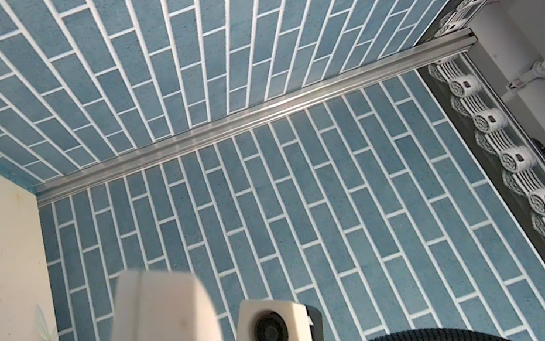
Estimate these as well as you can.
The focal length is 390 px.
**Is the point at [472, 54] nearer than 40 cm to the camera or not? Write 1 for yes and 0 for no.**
0

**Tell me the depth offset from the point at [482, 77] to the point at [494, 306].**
Approximately -13.1 cm

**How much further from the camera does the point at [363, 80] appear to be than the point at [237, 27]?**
Approximately 32.0 cm

